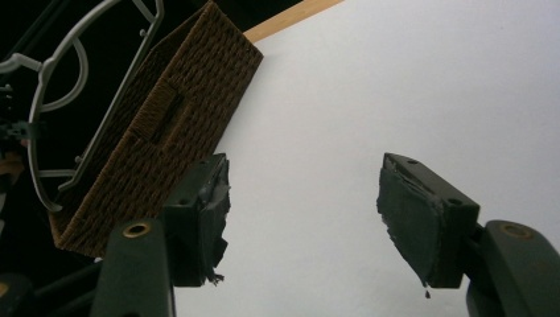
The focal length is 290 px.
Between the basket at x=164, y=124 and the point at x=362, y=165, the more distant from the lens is the basket at x=164, y=124.
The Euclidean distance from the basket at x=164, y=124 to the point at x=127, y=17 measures 108 cm.
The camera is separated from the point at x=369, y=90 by 28 cm.
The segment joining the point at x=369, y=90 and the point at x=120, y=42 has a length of 123 cm.
